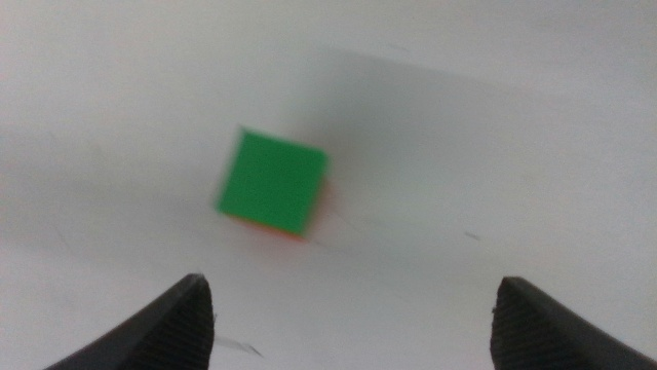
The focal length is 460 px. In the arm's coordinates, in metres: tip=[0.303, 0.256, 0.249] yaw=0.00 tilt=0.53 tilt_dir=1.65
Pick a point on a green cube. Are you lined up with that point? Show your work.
Green cube: at (273, 182)
Going straight down, the gripper lands at: (352, 280)
Error right in the picture ≈ -0.044 m
Error up in the picture ≈ 0.056 m
Picture right, in the arm's axes = (cos(yaw), sin(yaw)) = (cos(0.00), sin(0.00)) = (1.000, 0.000)
Picture up, in the arm's axes = (-sin(yaw), cos(yaw)) = (0.000, 1.000)
Move = error right · picture right + error up · picture up = -0.044 · (1.000, 0.000) + 0.056 · (0.000, 1.000) = (-0.044, 0.056) m
Goal = tip + move = (0.303, 0.256) + (-0.044, 0.056) = (0.259, 0.312) m
Distance to move = √((-0.044)² + 0.056²) = 0.071 m
Lined up (within 0.02 m)? 0.071 ≥ 0.02, so no
